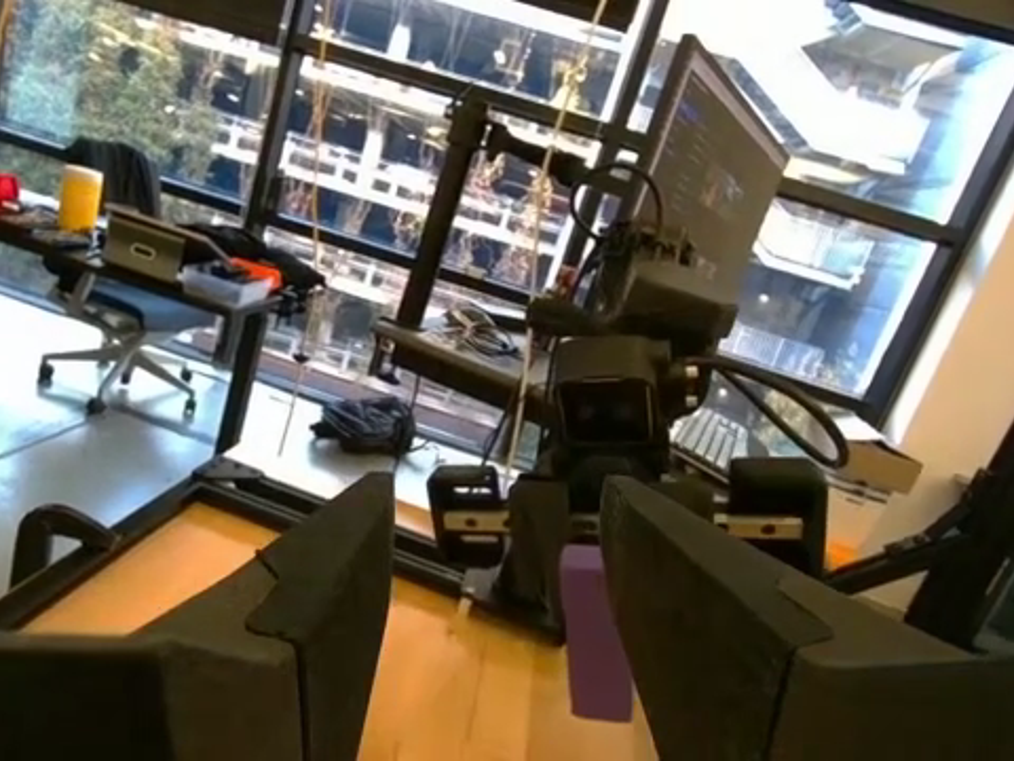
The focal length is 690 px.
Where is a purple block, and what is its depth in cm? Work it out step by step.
Location: (596, 662)
Edges: (588, 546), (603, 719)
Span in pixels = √((603 − 588)² + (719 − 546)²) = 174 px
True span ≈ 7.3 cm
Depth = focal length × true span / span in pixels = 690 × 7.3 / 174 = 28.9 cm
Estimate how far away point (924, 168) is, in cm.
322.5
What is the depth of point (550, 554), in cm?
33.2
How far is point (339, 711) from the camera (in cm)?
7.3
